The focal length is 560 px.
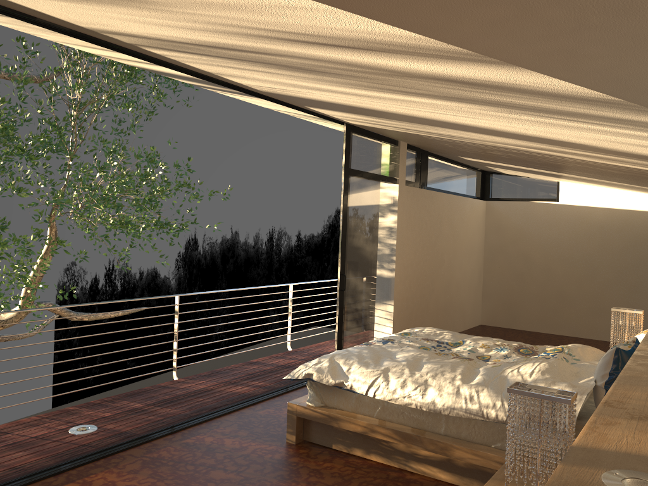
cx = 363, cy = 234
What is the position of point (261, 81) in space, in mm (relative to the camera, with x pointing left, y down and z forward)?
(686, -1034, 3786)

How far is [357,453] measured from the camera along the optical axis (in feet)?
11.7

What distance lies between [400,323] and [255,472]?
11.5 ft

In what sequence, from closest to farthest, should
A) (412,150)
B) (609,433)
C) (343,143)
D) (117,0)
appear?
1. (609,433)
2. (117,0)
3. (343,143)
4. (412,150)

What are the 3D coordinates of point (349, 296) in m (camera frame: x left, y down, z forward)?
(0.14, 0.63, 5.67)

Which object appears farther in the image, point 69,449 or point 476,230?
point 476,230

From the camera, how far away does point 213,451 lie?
355cm

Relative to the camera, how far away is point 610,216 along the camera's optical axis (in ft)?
26.1

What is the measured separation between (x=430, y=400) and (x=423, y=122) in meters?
2.16

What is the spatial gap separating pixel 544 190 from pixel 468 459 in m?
6.17

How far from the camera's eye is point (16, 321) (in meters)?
9.55

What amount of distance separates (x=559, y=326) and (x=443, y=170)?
2.95m

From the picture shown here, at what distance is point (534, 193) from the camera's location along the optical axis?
8.61 meters

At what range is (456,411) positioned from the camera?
125 inches

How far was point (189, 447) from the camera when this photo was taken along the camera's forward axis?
360 centimetres

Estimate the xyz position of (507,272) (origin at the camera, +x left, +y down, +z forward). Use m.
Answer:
(-2.25, 0.59, 8.73)

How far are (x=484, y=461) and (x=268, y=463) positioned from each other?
1297 mm

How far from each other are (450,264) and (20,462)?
18.5 ft

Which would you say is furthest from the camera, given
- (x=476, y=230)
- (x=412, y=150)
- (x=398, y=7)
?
(x=476, y=230)

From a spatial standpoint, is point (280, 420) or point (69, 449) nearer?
point (69, 449)

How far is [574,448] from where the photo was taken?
127 cm

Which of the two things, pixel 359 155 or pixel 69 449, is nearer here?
pixel 69 449

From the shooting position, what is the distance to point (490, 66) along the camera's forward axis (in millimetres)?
2263
